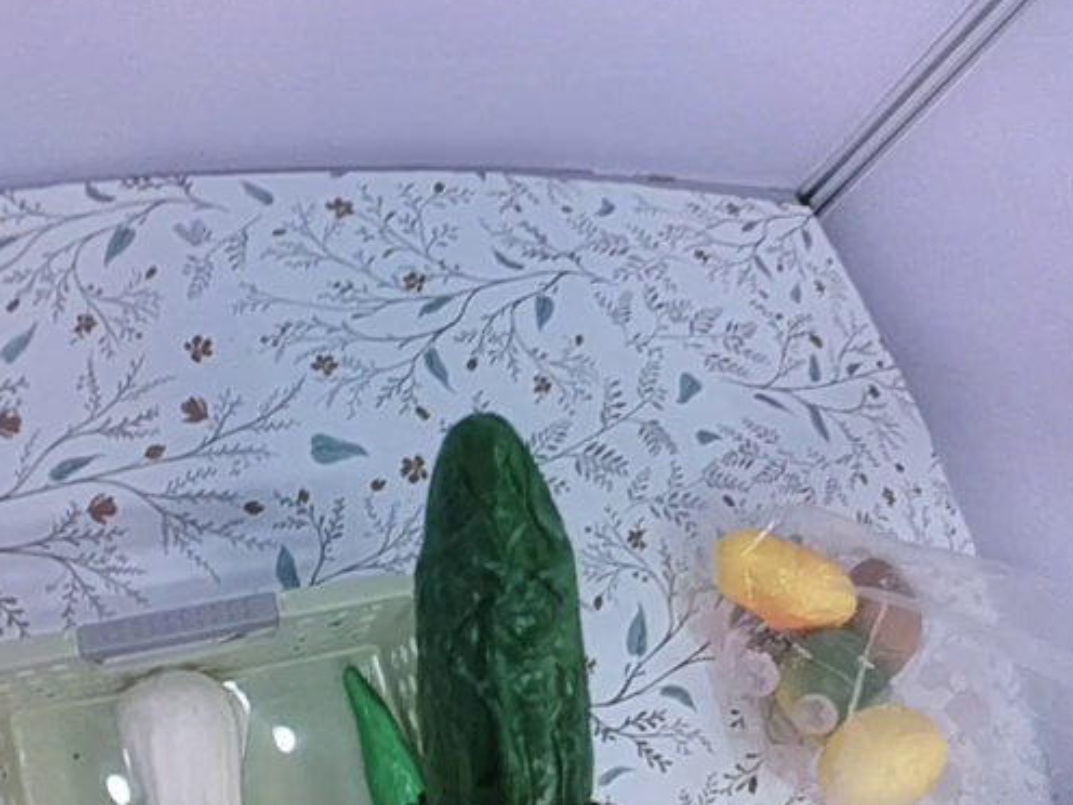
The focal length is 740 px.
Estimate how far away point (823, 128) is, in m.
0.633
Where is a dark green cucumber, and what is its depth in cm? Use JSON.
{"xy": [498, 617], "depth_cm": 8.0}
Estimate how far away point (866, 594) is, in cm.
42.1
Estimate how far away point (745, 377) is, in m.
0.544
